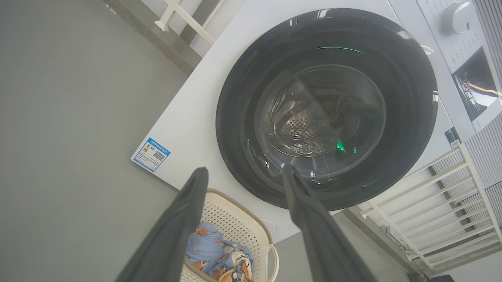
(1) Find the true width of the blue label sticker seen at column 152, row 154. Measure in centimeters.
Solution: 7 cm
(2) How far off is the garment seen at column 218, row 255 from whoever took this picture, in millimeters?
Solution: 529 mm
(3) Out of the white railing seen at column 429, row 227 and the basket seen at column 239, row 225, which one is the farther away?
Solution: the white railing
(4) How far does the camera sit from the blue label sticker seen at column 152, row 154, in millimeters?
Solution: 535 mm
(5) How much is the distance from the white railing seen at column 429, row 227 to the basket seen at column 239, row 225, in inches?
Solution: 94 in
